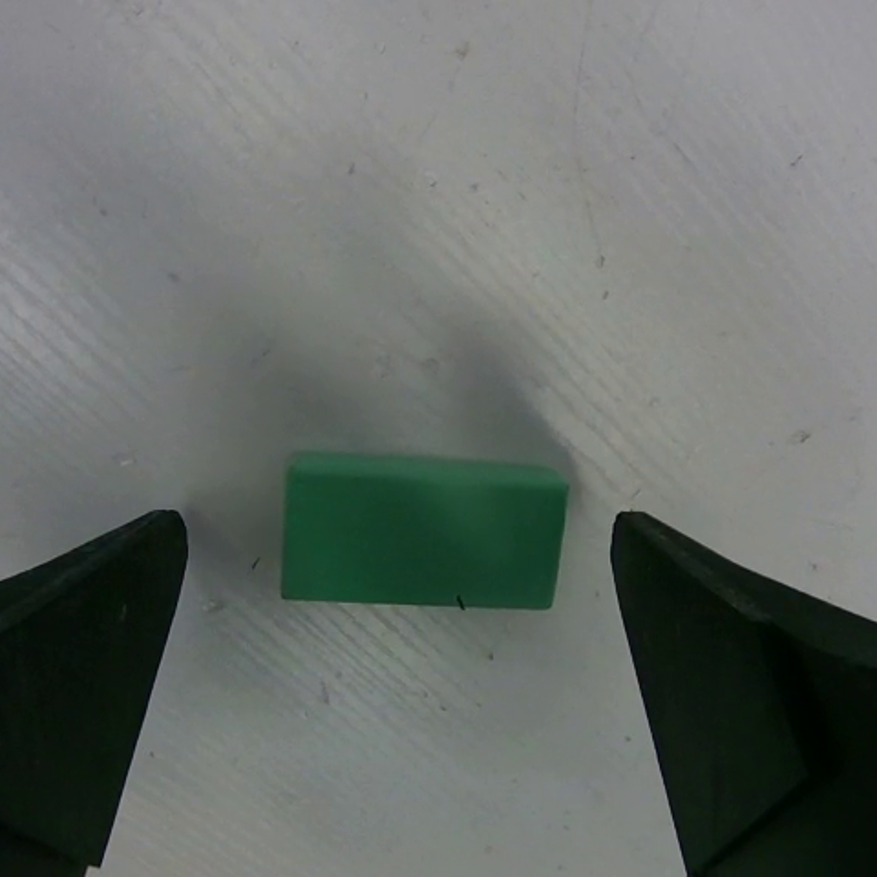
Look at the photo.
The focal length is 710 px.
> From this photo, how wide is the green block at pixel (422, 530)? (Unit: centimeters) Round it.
Around 3 centimeters
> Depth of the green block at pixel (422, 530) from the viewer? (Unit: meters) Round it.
Around 0.15 meters
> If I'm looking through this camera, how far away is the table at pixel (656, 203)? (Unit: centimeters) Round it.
Around 15 centimeters
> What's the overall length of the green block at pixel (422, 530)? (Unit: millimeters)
Around 58 millimeters
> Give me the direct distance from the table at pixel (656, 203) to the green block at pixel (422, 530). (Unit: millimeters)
Around 85 millimeters
